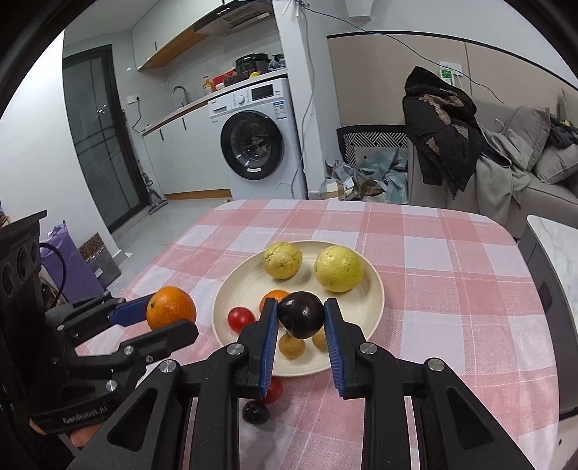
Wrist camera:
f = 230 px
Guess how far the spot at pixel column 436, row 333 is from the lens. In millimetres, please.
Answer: Somewhere near 189 mm.
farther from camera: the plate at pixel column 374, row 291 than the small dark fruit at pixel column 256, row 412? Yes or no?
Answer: Yes.
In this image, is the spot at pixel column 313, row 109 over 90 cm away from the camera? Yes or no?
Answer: Yes.
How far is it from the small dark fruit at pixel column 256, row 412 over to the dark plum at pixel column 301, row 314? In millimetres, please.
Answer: Around 118 mm, point to point.
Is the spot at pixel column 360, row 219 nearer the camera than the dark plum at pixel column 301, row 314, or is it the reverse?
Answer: It's the dark plum at pixel column 301, row 314.
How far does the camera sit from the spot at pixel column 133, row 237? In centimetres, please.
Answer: Depth: 187.3 cm.
